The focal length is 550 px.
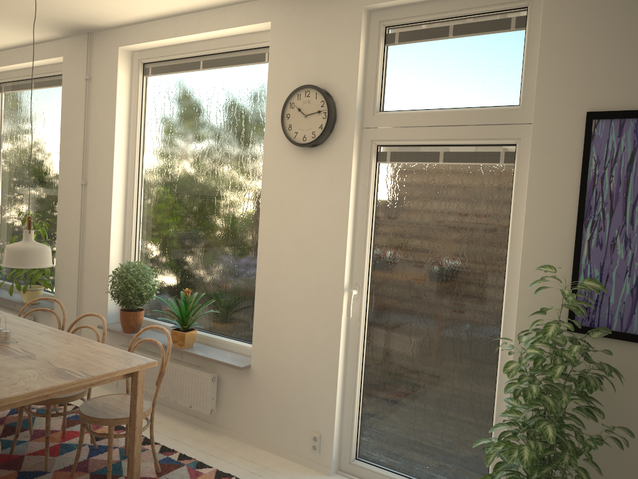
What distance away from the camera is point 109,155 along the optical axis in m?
4.46

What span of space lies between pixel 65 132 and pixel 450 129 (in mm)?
3460

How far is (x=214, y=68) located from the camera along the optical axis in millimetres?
4041

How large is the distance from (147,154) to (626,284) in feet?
11.5

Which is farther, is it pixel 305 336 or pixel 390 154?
pixel 305 336

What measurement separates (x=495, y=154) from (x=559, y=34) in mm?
627

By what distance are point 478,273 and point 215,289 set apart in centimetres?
198

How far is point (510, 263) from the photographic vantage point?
2.78 m

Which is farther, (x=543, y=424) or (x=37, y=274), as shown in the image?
(x=37, y=274)

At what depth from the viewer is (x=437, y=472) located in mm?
3049

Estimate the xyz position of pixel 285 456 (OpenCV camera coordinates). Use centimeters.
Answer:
(-21, 139, 348)

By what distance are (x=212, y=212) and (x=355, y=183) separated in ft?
4.29

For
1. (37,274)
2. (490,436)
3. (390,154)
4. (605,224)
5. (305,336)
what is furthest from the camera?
(37,274)

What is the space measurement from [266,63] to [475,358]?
2.33 metres

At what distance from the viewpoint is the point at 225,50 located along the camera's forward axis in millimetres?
3954

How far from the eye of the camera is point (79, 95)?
468 cm

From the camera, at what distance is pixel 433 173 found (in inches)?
120

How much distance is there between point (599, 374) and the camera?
2.30 metres

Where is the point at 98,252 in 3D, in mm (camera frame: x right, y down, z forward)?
(-1823, 144, 4561)

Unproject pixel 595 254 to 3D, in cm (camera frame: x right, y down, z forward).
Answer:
(124, 9, 247)

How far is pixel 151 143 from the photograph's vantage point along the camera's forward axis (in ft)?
14.6

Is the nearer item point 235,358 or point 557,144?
point 557,144

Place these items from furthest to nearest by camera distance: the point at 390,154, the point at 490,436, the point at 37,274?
the point at 37,274
the point at 390,154
the point at 490,436
